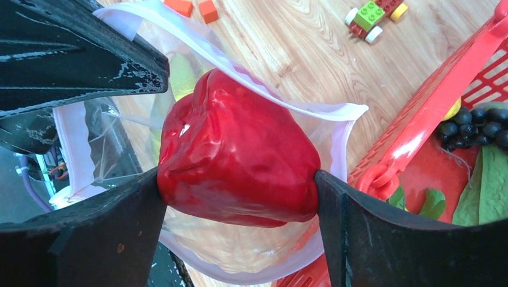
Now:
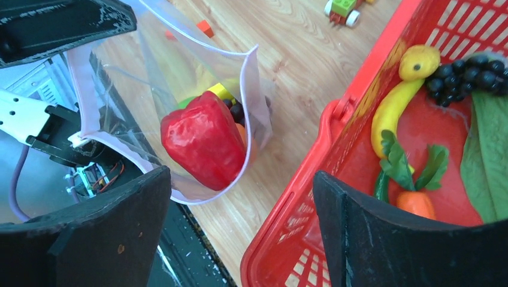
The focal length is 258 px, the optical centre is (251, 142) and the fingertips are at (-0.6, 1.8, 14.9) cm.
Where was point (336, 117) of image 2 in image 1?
[375, 186]
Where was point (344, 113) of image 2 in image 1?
[387, 185]
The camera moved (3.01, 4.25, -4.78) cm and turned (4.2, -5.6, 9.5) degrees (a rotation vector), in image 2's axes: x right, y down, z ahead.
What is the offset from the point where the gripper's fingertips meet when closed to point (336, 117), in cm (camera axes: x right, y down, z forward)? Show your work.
In image 1: (375, 186)
Lens distortion: small
With the camera's turn undone = (375, 186) rotated by (-4.2, 5.6, -9.5) degrees = (417, 184)
Parallax in x = 417 - 336 = 81 px
Pixels from centre = 417 - 251 = 166 px
Depth = (focal length × move right - pixels from centre × move ahead) / parallax = (258 × 3.01 - 166 × (-4.78)) / 81 = (776.58 - (-793.48)) / 81 = 1570.06 / 81 = 19.4 cm
Right of the camera = (x - centre x) × depth / focal length = (336 - 251) × 19.4 / 258 = 6.4 cm
Down from the camera = (y - centre y) × depth / focal length = (117 - 142) × 19.4 / 258 = -1.9 cm
Offset = (right, down, depth) - fingertips = (6.4, -1.9, 19.4) - (-0.6, 1.8, 14.9) = (7.0, -3.7, 4.5) cm
Would closing now pinch that exact spot? no
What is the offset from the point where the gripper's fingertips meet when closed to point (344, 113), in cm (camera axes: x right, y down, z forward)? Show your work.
In image 1: (387, 185)
Lens distortion: small
With the camera's turn undone = (387, 185) rotated by (-4.2, 5.6, -9.5) degrees = (430, 181)
Parallax in x = 430 - 344 = 86 px
Pixels from centre = 430 - 251 = 179 px
Depth = (focal length × move right - pixels from centre × move ahead) / parallax = (258 × 3.01 - 179 × (-4.78)) / 86 = (776.58 - (-855.62)) / 86 = 1632.2 / 86 = 19.0 cm
Right of the camera = (x - centre x) × depth / focal length = (344 - 251) × 19.0 / 258 = 6.8 cm
Down from the camera = (y - centre y) × depth / focal length = (113 - 142) × 19.0 / 258 = -2.1 cm
Offset = (right, down, depth) - fingertips = (6.8, -2.1, 19.0) - (-0.6, 1.8, 14.9) = (7.4, -3.9, 4.1) cm
Would closing now pinch that exact spot? no
